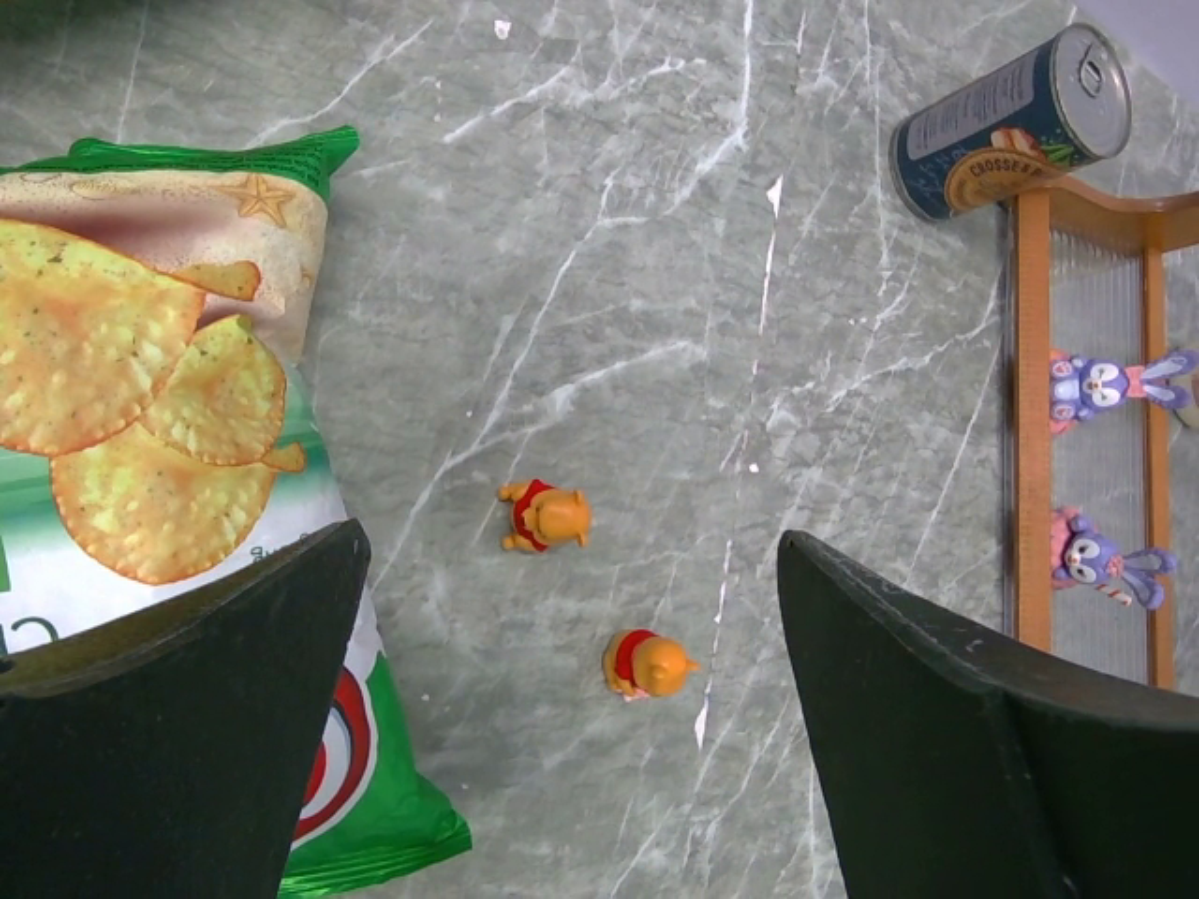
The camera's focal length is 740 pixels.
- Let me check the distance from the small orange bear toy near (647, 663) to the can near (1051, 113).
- 35.8 cm
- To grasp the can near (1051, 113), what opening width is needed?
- 6.6 cm
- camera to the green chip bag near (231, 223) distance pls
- 21.6 cm
